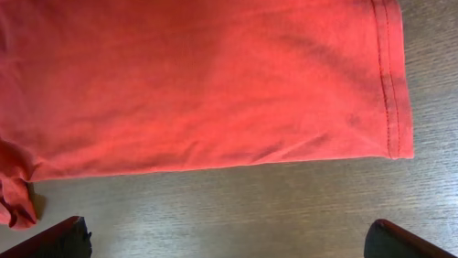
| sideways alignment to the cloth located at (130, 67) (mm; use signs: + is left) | +87 |
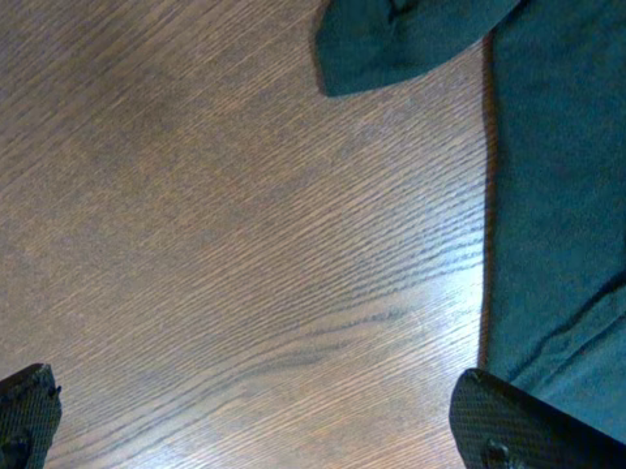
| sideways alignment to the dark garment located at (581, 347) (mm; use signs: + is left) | -168 |
